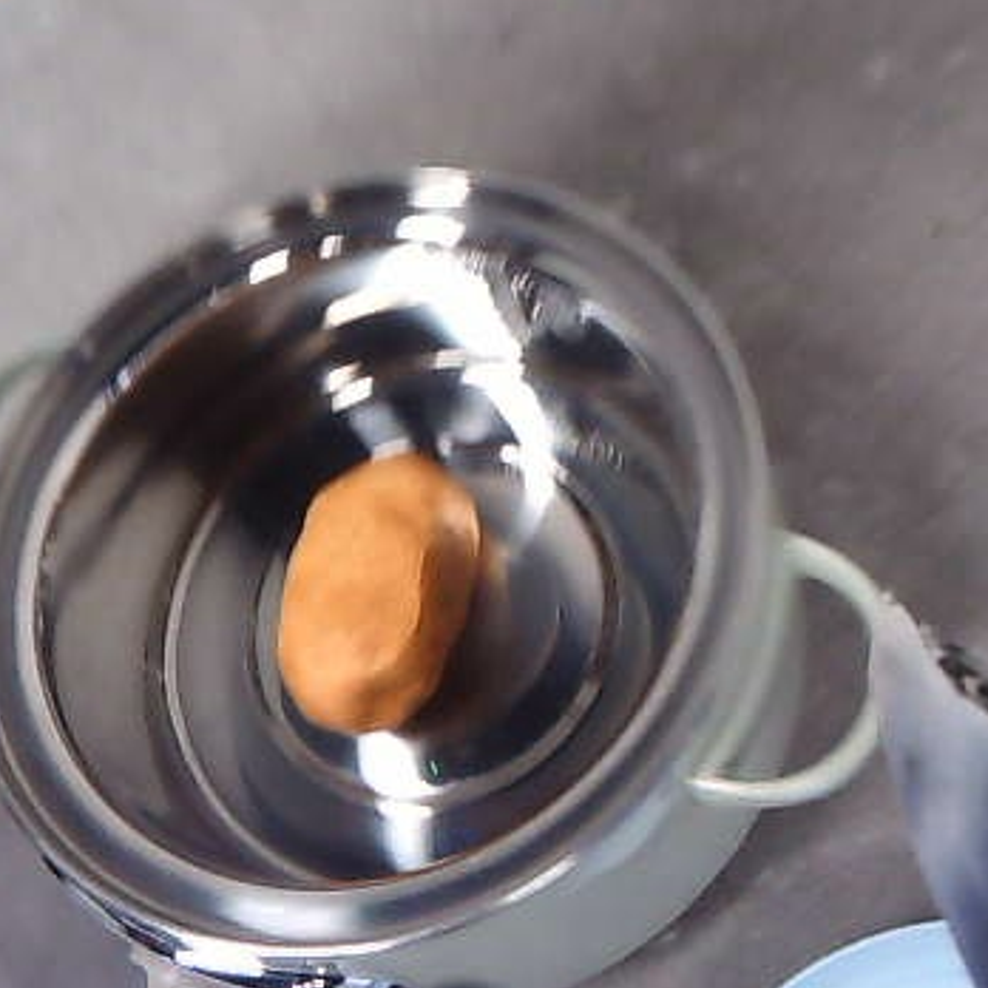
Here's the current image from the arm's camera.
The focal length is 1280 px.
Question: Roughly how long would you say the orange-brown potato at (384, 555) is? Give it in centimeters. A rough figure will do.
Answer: around 9 cm

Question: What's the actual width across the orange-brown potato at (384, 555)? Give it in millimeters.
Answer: around 56 mm

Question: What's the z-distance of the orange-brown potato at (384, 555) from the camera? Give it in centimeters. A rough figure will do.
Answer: around 38 cm

